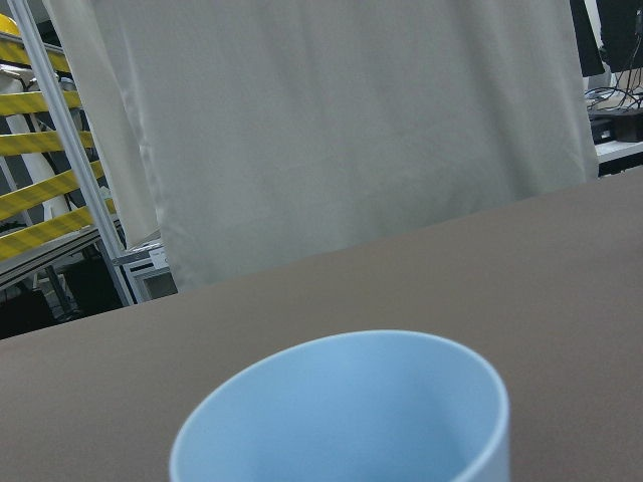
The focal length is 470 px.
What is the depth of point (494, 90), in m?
1.061
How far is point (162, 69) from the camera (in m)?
1.067
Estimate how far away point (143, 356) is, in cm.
40.8
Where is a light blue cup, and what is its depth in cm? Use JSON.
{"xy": [387, 406], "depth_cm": 17.5}
